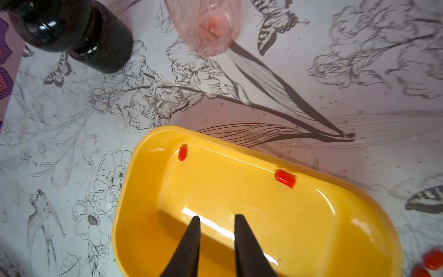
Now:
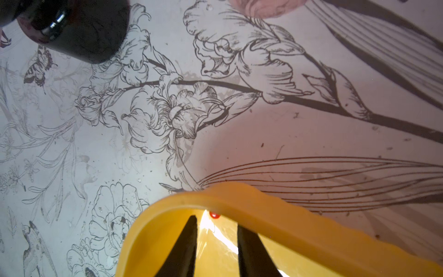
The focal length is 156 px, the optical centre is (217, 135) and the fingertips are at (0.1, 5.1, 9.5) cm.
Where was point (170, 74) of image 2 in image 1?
[157, 82]
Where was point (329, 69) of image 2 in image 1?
[235, 83]
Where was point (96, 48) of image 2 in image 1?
[108, 63]
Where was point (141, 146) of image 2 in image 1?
[136, 125]
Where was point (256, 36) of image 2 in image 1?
[203, 65]
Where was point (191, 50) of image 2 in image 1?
[170, 69]
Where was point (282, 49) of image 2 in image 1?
[215, 72]
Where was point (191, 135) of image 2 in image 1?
[168, 117]
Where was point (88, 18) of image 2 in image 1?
[105, 45]
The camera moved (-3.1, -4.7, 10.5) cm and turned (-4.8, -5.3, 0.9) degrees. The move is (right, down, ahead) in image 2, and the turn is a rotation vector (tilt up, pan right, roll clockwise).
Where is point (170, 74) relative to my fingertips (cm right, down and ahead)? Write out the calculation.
Same point in image 1: (157, 82)
Lens distortion: small
With the camera's turn undone = (157, 82) rotated by (4.8, 5.3, -0.9) degrees = (171, 70)
Disparity in y = 70 - 74 = -4 px, too small to triangulate
Estimated depth ≈ 15.0 cm
Right of the camera ≈ -4.5 cm
Down from the camera ≈ -5.5 cm
From the fingertips = (right, down, depth) - fingertips = (-4.5, -5.5, 15.0) - (0.1, 5.1, 9.5) = (-4.6, -10.6, 5.5) cm
Would closing now pinch that exact spot? no
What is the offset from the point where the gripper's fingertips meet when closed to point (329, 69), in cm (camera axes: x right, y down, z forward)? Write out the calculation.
Same point in image 1: (235, 83)
Lens distortion: small
With the camera's turn undone = (235, 83) rotated by (4.8, 5.3, -0.9) degrees = (250, 67)
Disparity in x = 250 - 329 = -79 px
Pixels from centre = 250 - 217 = 33 px
Depth = (focal length · move right - pixels from centre · move ahead) / disparity = (156 · (-3.1) - 33 · 10.5) / (-79) = (-483.6 - 346.5) / (-79) = -830.1 / (-79) = 10.5 cm
Right of the camera ≈ 7.6 cm
Down from the camera ≈ -4.2 cm
From the fingertips = (right, down, depth) - fingertips = (7.6, -4.2, 10.5) - (0.1, 5.1, 9.5) = (7.5, -9.3, 1.0) cm
Would closing now pinch that exact spot? no
